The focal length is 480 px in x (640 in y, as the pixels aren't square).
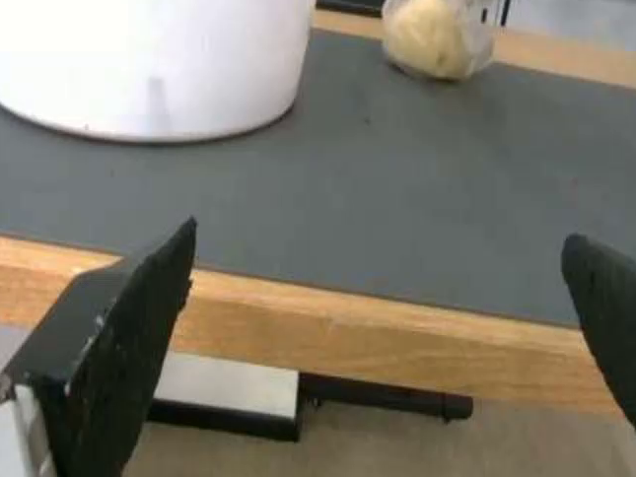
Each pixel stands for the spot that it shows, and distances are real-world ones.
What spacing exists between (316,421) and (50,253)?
3.358 ft

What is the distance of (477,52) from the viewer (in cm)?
44.0

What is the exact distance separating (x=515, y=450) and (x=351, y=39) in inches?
38.14

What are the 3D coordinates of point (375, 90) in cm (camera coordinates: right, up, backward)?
(4.8, 9.3, -40.5)

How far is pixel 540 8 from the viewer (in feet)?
9.280

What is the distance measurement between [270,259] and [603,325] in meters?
0.138

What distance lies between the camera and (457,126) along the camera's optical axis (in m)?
0.365

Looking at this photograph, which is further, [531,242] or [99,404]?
[531,242]

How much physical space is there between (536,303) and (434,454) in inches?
39.61

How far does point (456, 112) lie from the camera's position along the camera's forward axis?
38.8cm

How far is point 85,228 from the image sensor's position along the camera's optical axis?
0.214 meters

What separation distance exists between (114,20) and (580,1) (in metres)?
3.222

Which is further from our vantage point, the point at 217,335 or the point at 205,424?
the point at 205,424

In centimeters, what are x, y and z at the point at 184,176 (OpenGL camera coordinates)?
(-7.0, 2.4, -25.7)

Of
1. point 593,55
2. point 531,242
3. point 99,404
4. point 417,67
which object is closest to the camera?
point 99,404

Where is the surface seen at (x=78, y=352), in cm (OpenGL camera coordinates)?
(-4.1, -1.5, -8.4)

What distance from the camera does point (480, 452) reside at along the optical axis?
1.152 metres

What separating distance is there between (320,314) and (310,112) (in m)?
0.176

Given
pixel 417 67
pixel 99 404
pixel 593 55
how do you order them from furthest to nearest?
pixel 593 55
pixel 417 67
pixel 99 404

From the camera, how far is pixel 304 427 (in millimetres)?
1152

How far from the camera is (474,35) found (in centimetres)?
43.0

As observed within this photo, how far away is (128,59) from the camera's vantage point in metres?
0.250

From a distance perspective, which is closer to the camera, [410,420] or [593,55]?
[593,55]
